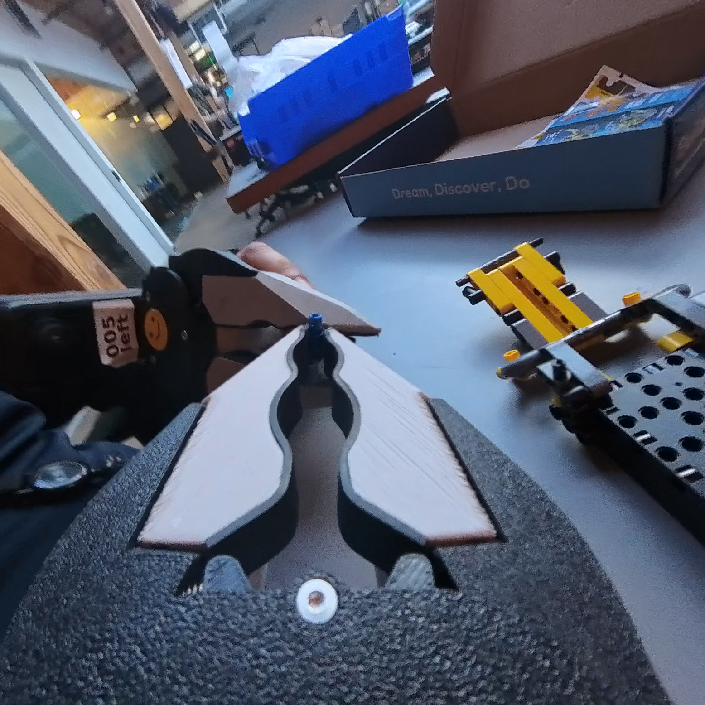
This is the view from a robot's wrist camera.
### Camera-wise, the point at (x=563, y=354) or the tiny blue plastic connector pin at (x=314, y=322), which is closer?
The tiny blue plastic connector pin at (x=314, y=322).

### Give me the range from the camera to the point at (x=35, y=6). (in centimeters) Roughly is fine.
~420cm.

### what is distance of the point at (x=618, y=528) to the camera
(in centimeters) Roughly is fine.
~14cm.

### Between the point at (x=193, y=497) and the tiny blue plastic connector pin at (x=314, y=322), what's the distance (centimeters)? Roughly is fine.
~8cm.

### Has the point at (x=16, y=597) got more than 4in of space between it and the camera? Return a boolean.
True

